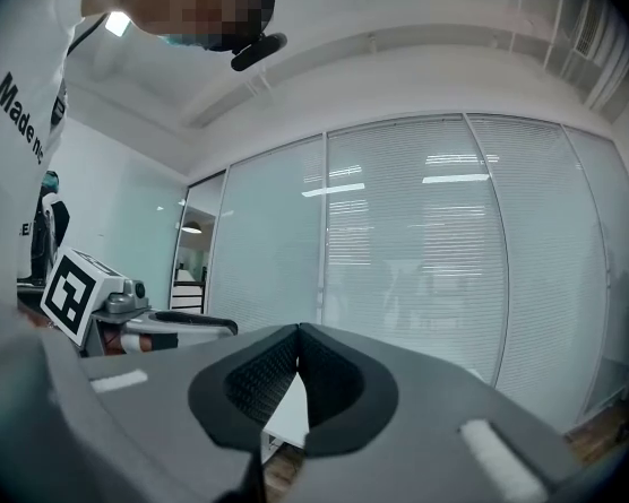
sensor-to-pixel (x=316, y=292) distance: 1.19m
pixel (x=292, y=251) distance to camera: 1.32m
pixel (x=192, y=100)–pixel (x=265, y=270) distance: 3.11m
